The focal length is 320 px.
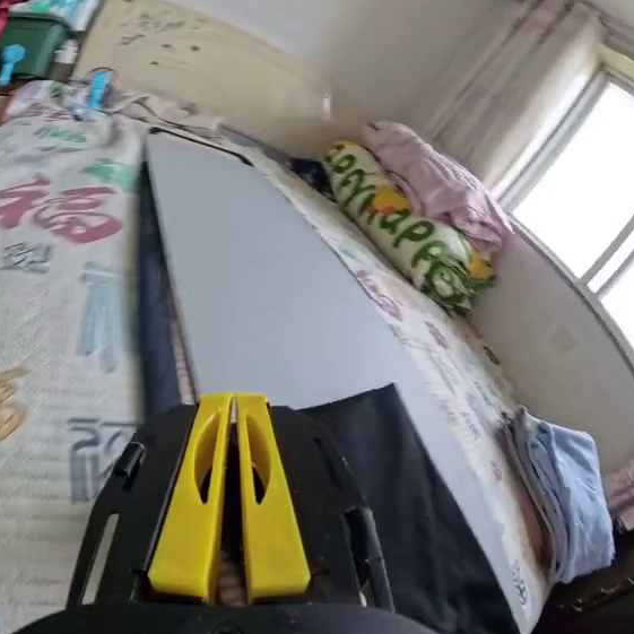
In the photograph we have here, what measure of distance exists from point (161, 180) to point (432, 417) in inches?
41.04

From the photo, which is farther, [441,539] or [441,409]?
[441,409]

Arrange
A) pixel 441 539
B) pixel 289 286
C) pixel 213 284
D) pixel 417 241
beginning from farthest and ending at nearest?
1. pixel 417 241
2. pixel 289 286
3. pixel 213 284
4. pixel 441 539

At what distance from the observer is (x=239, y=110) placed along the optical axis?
7.933ft

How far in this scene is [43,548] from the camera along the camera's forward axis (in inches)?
6.24

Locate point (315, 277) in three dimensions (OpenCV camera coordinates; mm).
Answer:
(-1, -116, 946)

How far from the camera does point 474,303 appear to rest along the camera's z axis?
2499 millimetres

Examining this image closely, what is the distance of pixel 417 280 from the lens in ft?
6.642

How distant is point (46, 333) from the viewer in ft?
1.049

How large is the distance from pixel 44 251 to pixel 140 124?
158.2cm

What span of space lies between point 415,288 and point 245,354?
1707 millimetres

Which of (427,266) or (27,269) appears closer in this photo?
(27,269)

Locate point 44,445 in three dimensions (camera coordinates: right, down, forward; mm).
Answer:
(-280, 124, 226)

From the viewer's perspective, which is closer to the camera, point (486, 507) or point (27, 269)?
point (27, 269)

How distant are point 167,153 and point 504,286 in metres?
2.377

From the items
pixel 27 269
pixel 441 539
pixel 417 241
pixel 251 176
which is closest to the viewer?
pixel 27 269

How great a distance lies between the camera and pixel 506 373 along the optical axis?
2.210 meters

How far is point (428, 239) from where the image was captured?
75.72 inches

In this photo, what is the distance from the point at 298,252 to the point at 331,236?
592mm

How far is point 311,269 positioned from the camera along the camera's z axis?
3.190 ft

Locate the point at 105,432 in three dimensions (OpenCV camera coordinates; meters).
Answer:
(-0.236, 0.124, 0.286)

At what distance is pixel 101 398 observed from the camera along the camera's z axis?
0.311 meters

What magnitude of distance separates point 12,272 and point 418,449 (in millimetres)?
778
